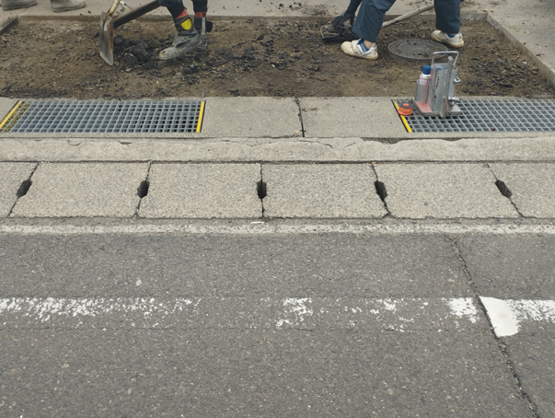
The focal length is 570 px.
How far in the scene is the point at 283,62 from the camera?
5.62m

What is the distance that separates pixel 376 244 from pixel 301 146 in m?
1.15

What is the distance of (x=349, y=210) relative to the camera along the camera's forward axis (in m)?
3.63

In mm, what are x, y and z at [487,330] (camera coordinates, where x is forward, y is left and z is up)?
(2853, -1017, -586)

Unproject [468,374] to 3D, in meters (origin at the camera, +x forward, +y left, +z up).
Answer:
(2.63, -0.85, -0.74)

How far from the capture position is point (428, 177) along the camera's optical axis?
13.0 feet

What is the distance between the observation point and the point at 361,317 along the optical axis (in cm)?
290

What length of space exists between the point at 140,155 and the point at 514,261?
2.55 meters

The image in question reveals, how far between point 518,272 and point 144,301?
2.02 meters

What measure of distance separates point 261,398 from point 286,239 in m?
1.11

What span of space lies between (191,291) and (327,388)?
0.89m

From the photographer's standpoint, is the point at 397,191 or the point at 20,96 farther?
the point at 20,96

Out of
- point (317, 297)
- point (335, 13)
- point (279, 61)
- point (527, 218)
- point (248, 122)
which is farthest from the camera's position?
point (335, 13)

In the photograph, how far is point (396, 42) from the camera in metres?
6.04

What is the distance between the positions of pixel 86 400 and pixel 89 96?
128 inches

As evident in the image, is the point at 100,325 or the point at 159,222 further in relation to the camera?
the point at 159,222

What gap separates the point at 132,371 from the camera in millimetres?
2584

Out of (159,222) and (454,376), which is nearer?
(454,376)

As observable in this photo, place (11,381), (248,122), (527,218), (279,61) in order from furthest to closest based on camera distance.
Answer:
(279,61)
(248,122)
(527,218)
(11,381)

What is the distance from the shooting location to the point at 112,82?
5.22 m

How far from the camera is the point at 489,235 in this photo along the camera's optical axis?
3.48 meters

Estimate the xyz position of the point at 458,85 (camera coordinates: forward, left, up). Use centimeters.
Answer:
(527, -166, 113)

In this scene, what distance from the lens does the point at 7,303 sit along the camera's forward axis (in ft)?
9.52
